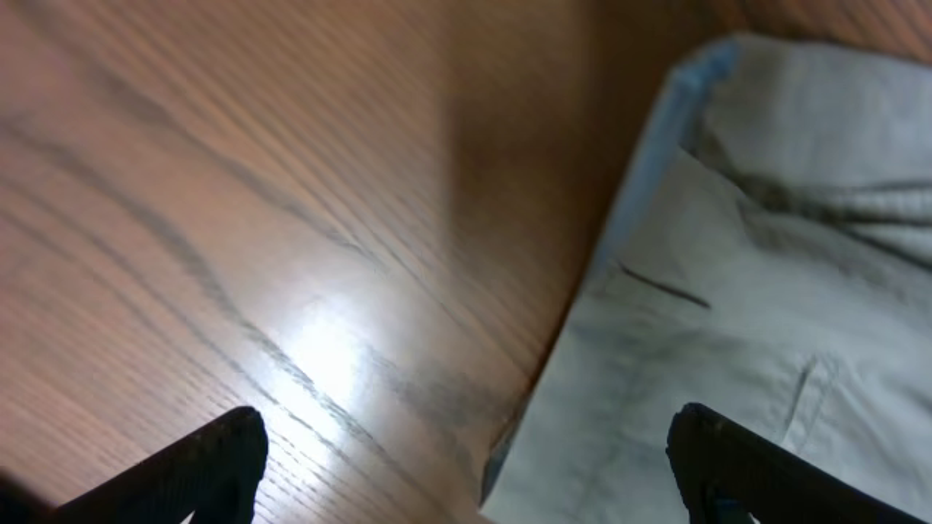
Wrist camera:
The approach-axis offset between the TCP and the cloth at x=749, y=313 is 4.2 inches.
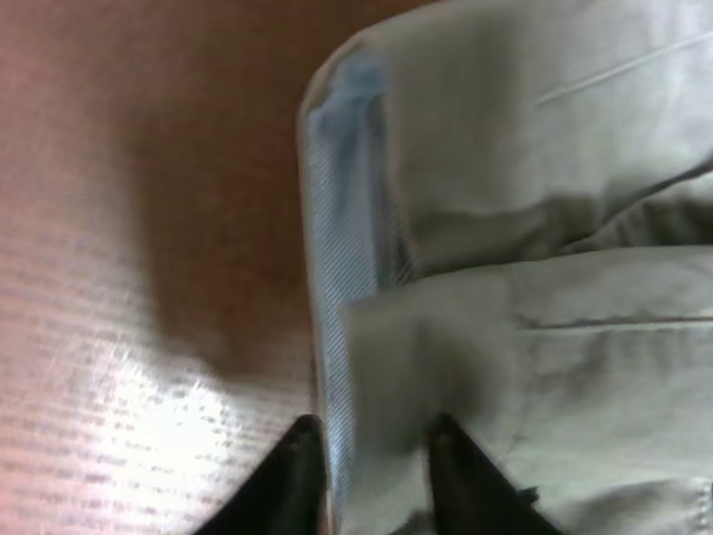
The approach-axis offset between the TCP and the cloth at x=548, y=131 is 1.7 inches.
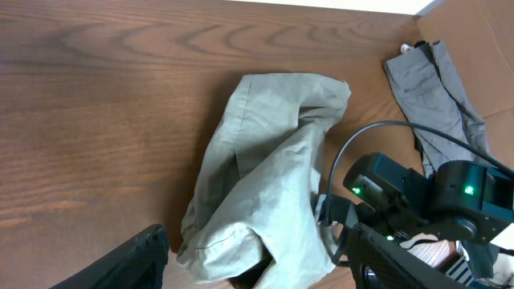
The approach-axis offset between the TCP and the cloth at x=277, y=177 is 8.9 inches.
